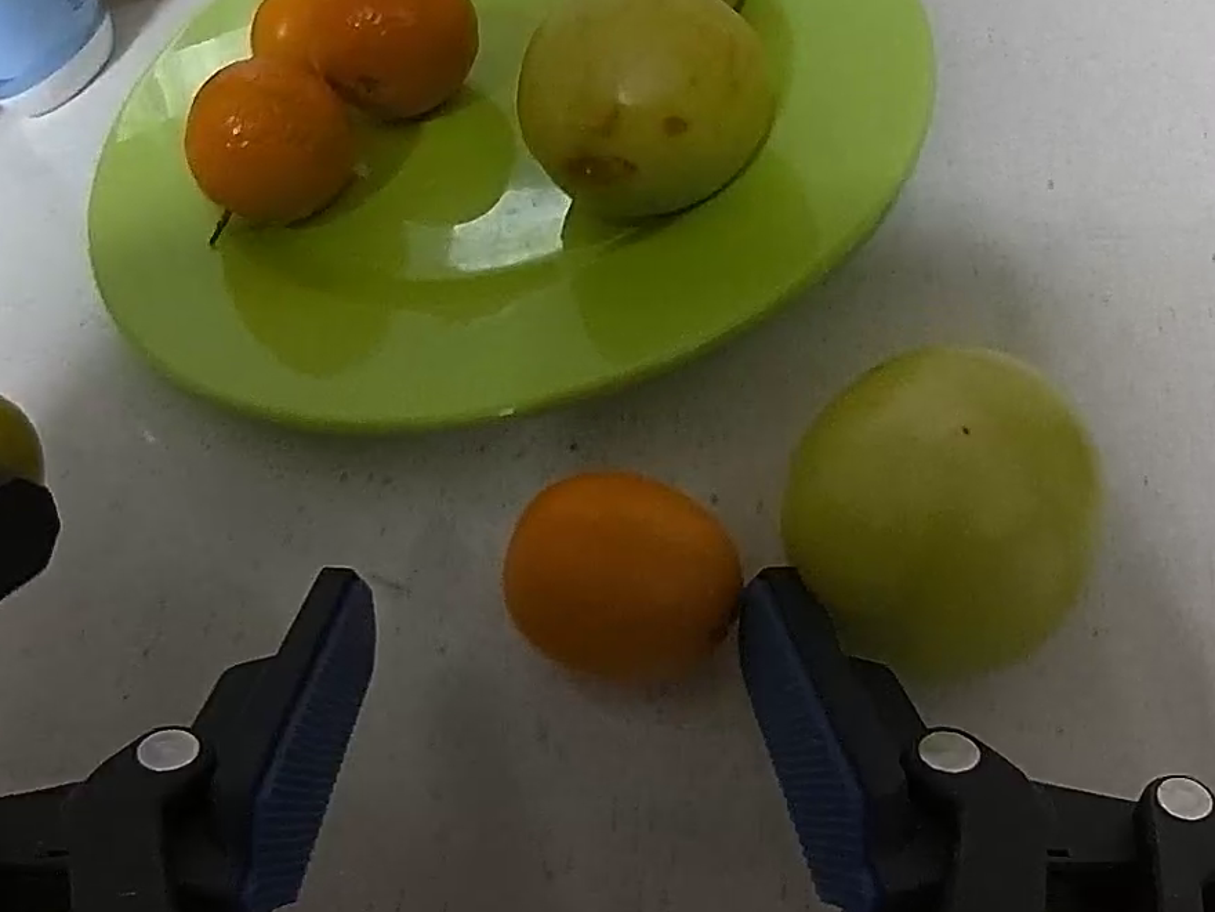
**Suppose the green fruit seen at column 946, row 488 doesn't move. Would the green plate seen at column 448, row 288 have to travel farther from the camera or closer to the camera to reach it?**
Closer

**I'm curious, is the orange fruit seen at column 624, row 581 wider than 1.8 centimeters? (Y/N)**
Y

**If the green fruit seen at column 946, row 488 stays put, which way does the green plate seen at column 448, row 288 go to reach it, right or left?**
Right

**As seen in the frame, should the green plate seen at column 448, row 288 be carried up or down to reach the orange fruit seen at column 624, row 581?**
Down

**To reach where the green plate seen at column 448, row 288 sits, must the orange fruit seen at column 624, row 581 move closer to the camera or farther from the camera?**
Farther

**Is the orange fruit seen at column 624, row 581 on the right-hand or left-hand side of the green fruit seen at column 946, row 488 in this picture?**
Left

